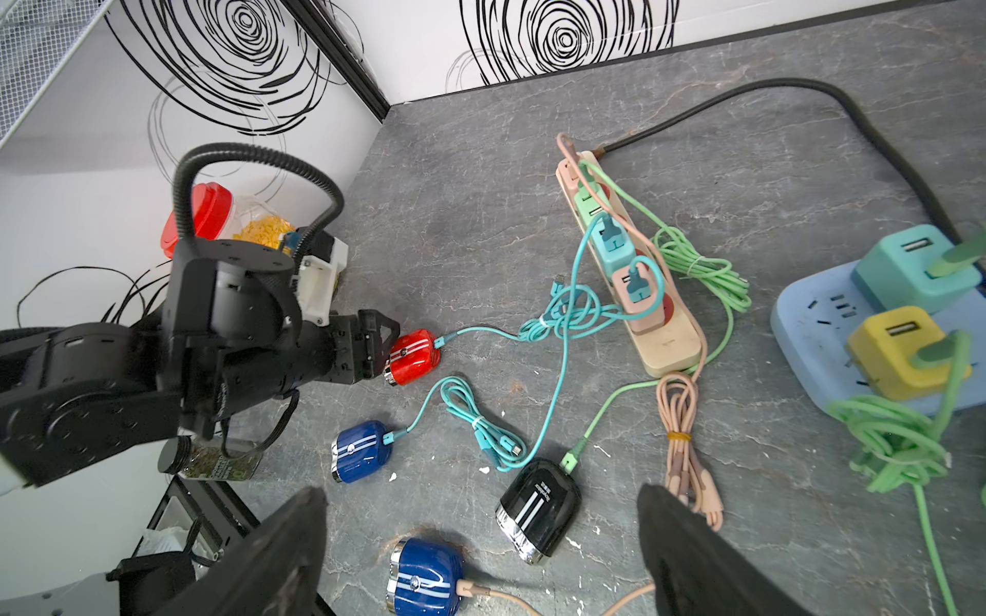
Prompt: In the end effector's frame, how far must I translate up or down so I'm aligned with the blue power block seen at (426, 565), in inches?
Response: down by 9.6

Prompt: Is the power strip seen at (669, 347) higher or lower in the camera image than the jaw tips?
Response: higher

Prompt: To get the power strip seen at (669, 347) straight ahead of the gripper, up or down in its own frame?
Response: down

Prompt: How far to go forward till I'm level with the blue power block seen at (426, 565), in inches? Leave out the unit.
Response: 4.6

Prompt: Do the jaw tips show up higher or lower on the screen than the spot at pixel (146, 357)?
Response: lower

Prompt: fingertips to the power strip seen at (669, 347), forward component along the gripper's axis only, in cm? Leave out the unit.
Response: 17.9

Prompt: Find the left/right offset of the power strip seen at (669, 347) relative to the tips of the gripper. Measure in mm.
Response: right by 153

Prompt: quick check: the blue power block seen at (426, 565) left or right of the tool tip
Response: left

